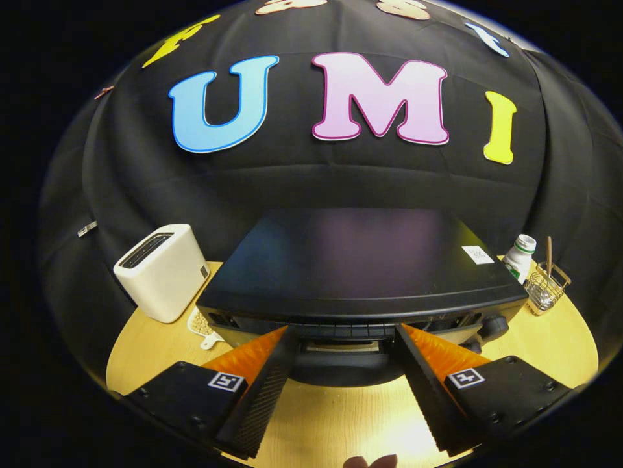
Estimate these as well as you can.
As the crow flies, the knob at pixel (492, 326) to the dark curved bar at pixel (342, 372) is 16.0 centimeters.
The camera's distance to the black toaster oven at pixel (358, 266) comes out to 19.7 centimeters.
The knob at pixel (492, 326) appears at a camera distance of 13.5 centimeters.
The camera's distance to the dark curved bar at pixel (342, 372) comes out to 12.4 centimeters.
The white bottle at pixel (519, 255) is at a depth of 20.9 centimeters.
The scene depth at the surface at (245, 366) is 8.6 centimeters.
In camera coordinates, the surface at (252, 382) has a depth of 7.1 centimeters.
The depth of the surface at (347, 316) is 14.6 centimeters.
